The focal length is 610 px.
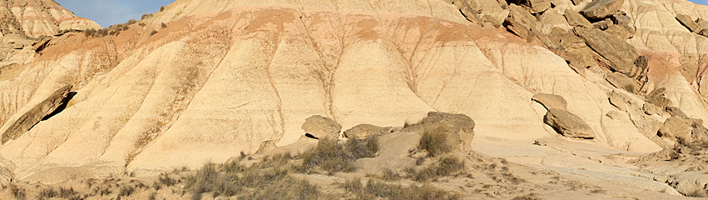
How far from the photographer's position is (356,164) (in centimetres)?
2386

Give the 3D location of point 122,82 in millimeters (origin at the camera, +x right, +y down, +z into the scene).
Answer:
(-13408, -1027, 33979)

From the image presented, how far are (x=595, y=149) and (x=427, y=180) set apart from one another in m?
13.4

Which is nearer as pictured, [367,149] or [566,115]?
[367,149]

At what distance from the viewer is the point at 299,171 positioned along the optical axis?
23.4 metres

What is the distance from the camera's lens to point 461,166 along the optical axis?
2179 centimetres

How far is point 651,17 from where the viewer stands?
61.1 metres

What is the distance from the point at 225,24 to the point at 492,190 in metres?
24.4

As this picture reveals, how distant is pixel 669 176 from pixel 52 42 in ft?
122

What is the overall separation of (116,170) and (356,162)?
12006 mm

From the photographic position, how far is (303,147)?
88.7ft

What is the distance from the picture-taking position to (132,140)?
30.0 metres

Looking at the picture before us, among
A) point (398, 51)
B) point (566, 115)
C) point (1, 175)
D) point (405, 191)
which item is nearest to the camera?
point (405, 191)

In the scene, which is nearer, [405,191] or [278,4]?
[405,191]

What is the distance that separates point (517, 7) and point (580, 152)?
88.1 feet

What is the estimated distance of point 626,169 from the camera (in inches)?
967

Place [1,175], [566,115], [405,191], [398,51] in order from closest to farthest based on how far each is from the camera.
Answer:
1. [405,191]
2. [1,175]
3. [566,115]
4. [398,51]

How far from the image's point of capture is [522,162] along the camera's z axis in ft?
85.7

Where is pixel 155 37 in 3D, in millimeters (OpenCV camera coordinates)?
(-12922, -4068, 38237)

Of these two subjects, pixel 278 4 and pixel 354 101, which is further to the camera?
pixel 278 4

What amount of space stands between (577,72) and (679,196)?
23204 mm

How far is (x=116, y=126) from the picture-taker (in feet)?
103

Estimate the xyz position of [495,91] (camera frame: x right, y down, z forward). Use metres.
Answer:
(7.60, -0.51, 35.00)
